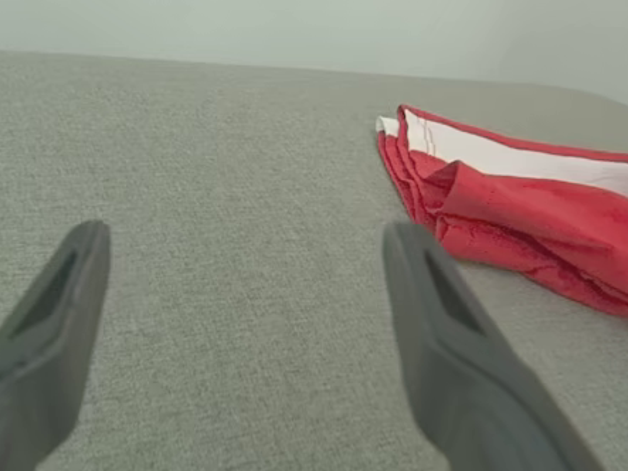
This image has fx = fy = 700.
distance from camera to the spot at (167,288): 10 inches.
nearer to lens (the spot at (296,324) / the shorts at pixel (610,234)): The spot at (296,324).
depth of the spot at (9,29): 20 inches.
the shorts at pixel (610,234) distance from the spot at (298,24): 15 inches.
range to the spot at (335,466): 9 inches.
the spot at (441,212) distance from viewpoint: 13 inches.
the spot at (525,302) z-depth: 13 inches.
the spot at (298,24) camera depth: 25 inches.
